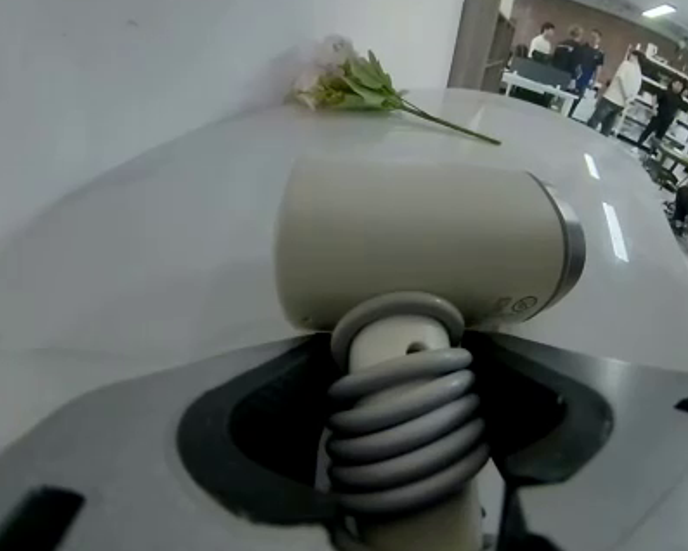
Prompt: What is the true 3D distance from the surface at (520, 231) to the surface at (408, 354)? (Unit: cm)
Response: 6.4 cm or so.

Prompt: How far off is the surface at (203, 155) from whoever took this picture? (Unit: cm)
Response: Depth: 22.5 cm.

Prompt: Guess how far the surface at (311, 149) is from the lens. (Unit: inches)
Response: Approximately 9.0 in.

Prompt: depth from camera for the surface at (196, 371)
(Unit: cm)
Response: 8.3 cm from the camera.

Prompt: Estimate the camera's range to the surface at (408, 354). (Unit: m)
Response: Maybe 0.092 m.

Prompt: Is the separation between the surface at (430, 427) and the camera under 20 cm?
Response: yes

